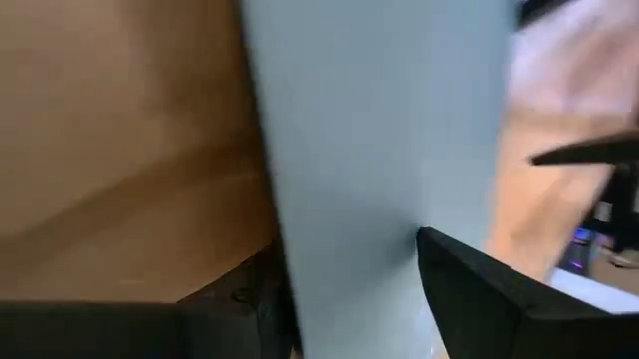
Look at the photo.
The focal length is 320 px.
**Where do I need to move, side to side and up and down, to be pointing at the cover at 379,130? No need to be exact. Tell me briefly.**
About 1 centimetre to the right and 4 centimetres up.

